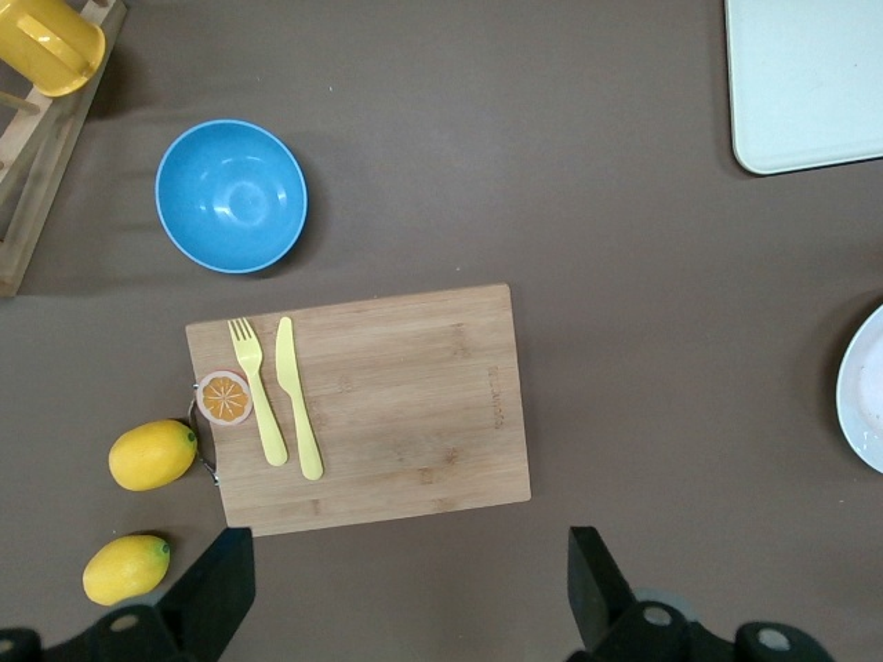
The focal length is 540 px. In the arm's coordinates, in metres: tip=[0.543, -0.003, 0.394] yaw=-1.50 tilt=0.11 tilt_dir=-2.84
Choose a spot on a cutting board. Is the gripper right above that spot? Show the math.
Cutting board: at (411, 389)
Going straight down, the gripper lands at: (425, 323)
Error right in the picture ≈ -0.016 m
Error up in the picture ≈ -0.068 m
Picture right, in the arm's axes = (cos(yaw), sin(yaw)) = (cos(-1.50), sin(-1.50)) = (0.071, -0.997)
Picture up, in the arm's axes = (-sin(yaw), cos(yaw)) = (0.997, 0.071)
Move = error right · picture right + error up · picture up = -0.016 · (0.071, -0.997) + (-0.068) · (0.997, 0.071) = (-0.069, 0.011) m
Target = tip + move = (0.543, -0.003) + (-0.069, 0.011) = (0.474, 0.008) m
Length of the move = √((-0.069)² + 0.011²) = 0.070 m
Lined up (within 0.02 m)? 0.070 ≥ 0.02, so no
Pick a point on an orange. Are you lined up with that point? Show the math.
Orange: at (222, 392)
Going straight down, the gripper lands at: (425, 323)
Error right in the picture ≈ -0.209 m
Error up in the picture ≈ -0.063 m
Picture right, in the arm's axes = (cos(yaw), sin(yaw)) = (cos(-1.50), sin(-1.50)) = (0.071, -0.997)
Picture up, in the arm's axes = (-sin(yaw), cos(yaw)) = (0.997, 0.071)
Move = error right · picture right + error up · picture up = -0.209 · (0.071, -0.997) + (-0.063) · (0.997, 0.071) = (-0.078, 0.204) m
Target = tip + move = (0.543, -0.003) + (-0.078, 0.204) = (0.465, 0.201) m
Length of the move = √((-0.078)² + 0.204²) = 0.218 m
Lined up (within 0.02 m)? 0.218 ≥ 0.02, so no
